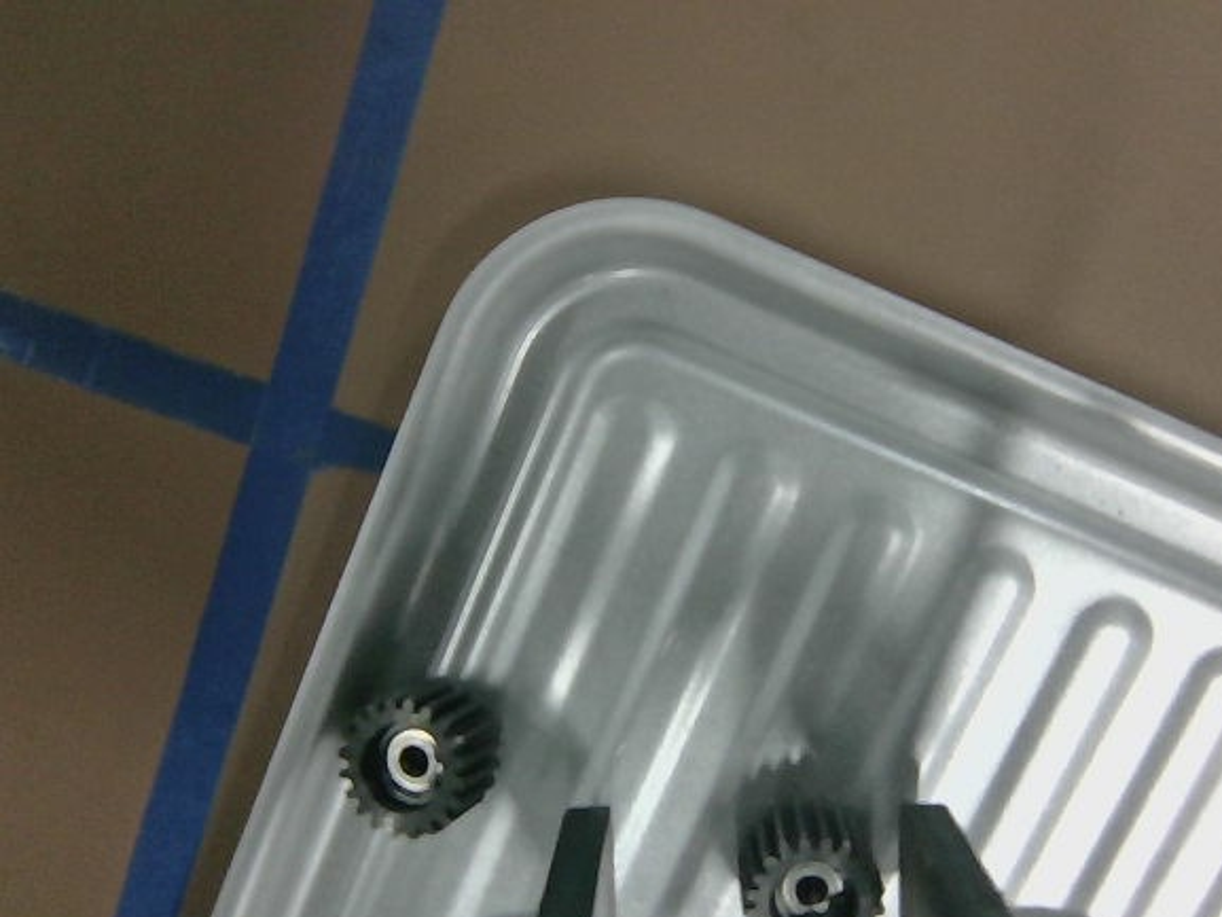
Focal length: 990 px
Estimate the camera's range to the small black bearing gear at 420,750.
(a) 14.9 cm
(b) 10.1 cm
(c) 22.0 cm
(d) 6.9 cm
(a) 14.9 cm
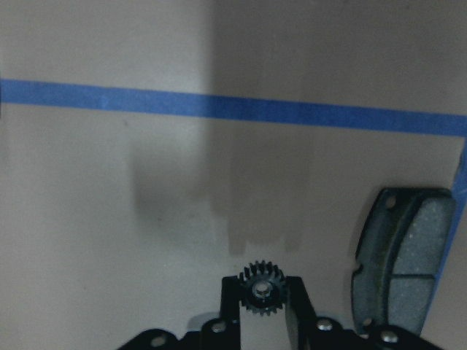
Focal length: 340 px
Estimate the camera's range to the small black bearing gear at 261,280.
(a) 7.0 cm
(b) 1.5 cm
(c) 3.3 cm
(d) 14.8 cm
(d) 14.8 cm
